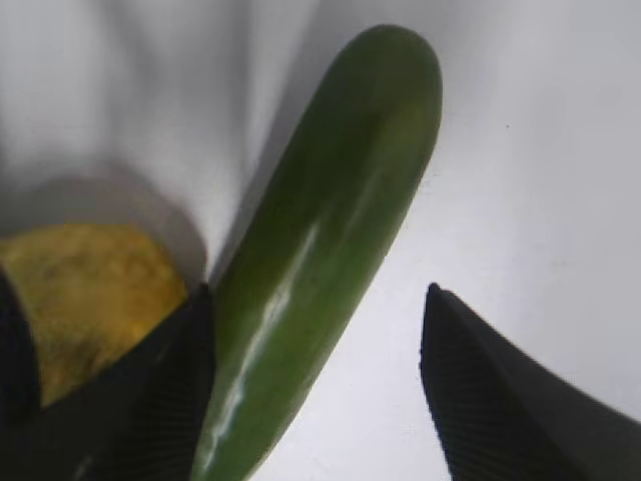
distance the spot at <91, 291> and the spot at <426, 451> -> Estimated: 16.4 cm.
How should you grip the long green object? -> Gently, across its narrow width.
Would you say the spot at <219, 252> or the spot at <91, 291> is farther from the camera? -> the spot at <219, 252>
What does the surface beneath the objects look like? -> It is a plain, pale whitish-grey surface.
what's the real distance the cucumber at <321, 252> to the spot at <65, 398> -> They're about 8.4 cm apart.
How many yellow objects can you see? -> I can see one yellow object.
